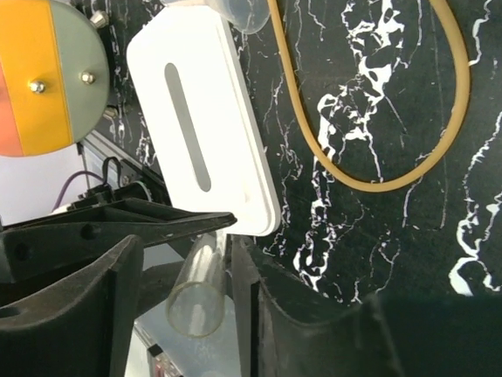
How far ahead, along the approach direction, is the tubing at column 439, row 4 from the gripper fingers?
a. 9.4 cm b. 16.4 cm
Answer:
b.
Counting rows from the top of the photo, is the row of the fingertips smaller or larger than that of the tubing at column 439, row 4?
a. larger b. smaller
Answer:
a.
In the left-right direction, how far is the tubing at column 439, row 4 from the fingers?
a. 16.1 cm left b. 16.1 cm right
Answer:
b.
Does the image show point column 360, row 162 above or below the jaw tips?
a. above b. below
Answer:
a.
